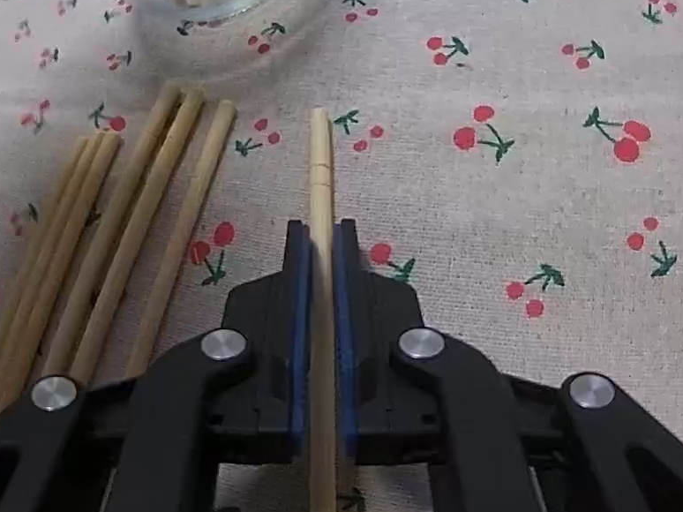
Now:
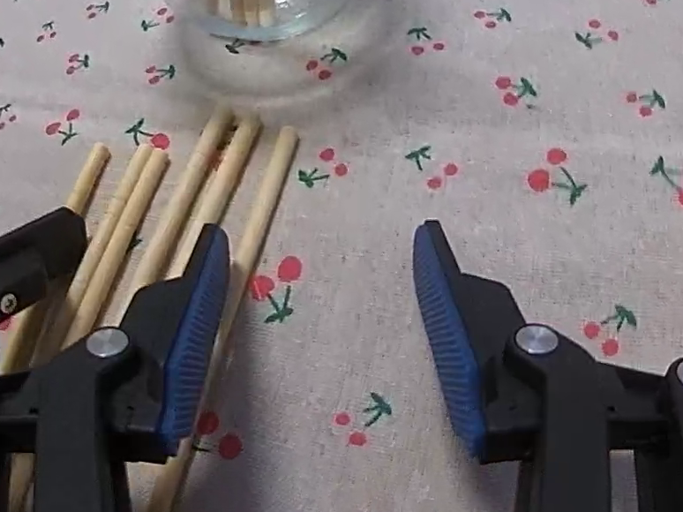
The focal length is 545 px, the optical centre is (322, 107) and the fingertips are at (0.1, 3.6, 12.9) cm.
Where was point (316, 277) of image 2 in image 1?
[248, 241]
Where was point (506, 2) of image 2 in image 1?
out of view
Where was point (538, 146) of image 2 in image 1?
[466, 104]
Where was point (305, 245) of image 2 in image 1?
[238, 211]
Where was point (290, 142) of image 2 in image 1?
[228, 115]
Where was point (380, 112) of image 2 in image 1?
[314, 80]
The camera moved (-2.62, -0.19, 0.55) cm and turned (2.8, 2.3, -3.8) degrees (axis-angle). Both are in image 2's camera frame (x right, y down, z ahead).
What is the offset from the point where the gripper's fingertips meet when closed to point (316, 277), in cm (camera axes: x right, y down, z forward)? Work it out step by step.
In image 1: (248, 241)
Lens distortion: small
With the camera's turn undone = (248, 241) rotated by (-2.8, -2.3, 3.8) degrees = (215, 265)
Shift in x = 215 - 316 = -101 px
Pixels from centre = 215 - 322 = -107 px
Depth = (focal length · move right - pixels from centre · move ahead) / shift = (545 · (-2.62) - (-107) · 0.55) / (-101) = (-1427.9 - (-58.85)) / (-101) = -1369.05 / (-101) = 13.6 cm
Right of the camera ≈ -0.2 cm
Down from the camera ≈ 4.4 cm
Offset = (right, down, depth) - fingertips = (-0.2, 4.4, 13.6) - (0.1, 3.6, 12.9) = (-0.3, 0.8, 0.7) cm
Is that point where the fingertips would close? yes
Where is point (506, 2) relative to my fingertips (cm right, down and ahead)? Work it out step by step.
In image 1: out of view, so can't triangulate
Depth ≈ 17.6 cm
Right of the camera ≈ 6.2 cm
Down from the camera ≈ -3.6 cm
Offset = (right, down, depth) - fingertips = (6.2, -3.6, 17.6) - (0.1, 3.6, 12.9) = (6.1, -7.2, 4.7) cm
Is that point where the fingertips would close? no
